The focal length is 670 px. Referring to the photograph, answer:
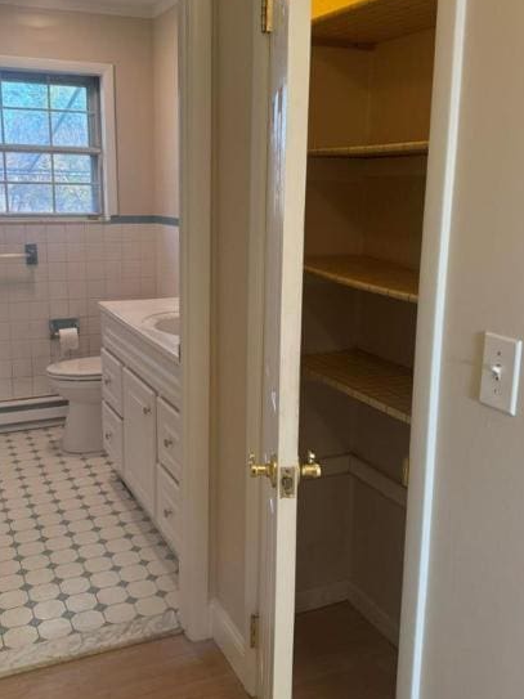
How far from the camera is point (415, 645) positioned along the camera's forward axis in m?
1.33

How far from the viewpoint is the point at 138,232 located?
433cm

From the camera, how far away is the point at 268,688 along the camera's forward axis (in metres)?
1.35

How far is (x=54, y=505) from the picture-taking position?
3182 mm

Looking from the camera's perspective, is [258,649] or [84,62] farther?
[84,62]

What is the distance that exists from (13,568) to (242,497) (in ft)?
3.87

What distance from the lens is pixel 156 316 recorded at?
121 inches

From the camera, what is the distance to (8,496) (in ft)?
10.7

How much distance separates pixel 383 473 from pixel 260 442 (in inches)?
23.8

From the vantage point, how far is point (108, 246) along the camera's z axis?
14.0 feet

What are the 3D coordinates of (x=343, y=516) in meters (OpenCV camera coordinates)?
(0.28, 0.58, 2.40)

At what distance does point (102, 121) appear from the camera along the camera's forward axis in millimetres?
4113

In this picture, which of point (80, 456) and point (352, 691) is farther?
point (80, 456)

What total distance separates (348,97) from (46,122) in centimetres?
263

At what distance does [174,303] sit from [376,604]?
1.71 m

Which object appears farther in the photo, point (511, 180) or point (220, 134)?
point (220, 134)

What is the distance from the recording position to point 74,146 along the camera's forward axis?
413 cm

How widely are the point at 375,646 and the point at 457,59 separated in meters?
1.85

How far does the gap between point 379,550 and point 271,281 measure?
1.33m

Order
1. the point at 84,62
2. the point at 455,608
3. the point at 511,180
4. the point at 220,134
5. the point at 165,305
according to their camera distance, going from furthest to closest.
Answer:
the point at 84,62 → the point at 165,305 → the point at 220,134 → the point at 455,608 → the point at 511,180

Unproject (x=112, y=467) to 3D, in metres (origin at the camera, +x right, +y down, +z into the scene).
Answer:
(-0.79, 0.63, 3.56)

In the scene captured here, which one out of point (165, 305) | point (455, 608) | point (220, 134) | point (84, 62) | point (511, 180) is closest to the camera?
point (511, 180)

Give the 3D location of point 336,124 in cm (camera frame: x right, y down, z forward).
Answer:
(23, -70, 207)
